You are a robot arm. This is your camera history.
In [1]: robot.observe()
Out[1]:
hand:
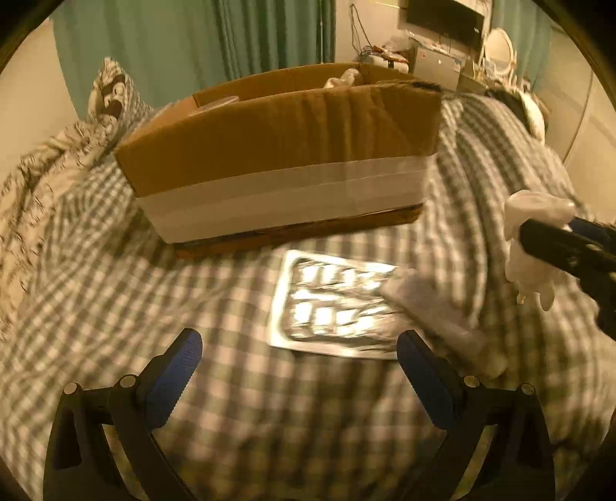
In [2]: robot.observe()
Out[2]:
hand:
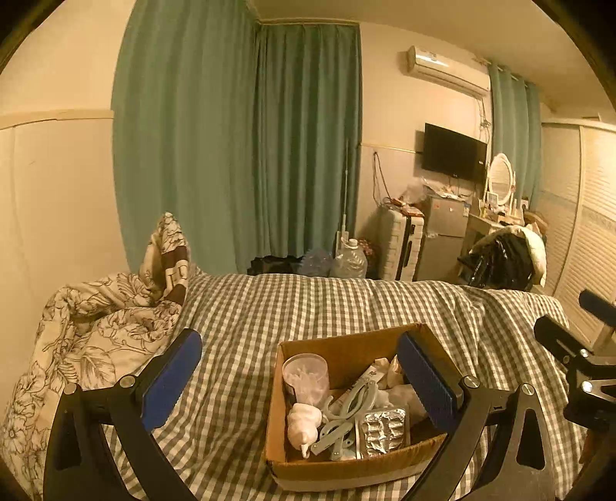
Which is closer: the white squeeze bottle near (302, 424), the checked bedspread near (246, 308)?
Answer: The white squeeze bottle.
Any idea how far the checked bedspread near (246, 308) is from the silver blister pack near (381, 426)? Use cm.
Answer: 37.3 cm.
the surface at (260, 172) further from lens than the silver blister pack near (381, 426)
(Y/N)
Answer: Y.
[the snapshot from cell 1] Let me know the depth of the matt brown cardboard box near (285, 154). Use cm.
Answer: 12.4 cm.
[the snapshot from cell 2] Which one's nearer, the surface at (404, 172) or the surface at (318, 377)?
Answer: The surface at (318, 377).
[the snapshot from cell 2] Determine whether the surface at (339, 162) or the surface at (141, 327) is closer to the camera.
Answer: The surface at (141, 327).
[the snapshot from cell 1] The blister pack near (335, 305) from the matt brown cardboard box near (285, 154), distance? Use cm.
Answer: 9.5 cm.
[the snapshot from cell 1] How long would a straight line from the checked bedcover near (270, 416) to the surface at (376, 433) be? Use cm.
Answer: 6.8 cm.
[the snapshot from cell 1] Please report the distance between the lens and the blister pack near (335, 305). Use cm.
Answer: 14.6 cm.
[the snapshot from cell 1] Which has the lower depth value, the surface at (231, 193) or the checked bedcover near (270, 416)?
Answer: The checked bedcover near (270, 416).
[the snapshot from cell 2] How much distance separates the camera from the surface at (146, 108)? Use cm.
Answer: 58.1 cm.
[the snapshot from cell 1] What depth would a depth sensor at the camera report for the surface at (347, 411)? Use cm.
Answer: 12.0 cm.
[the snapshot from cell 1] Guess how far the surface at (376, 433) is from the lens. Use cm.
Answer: 11.5 cm.
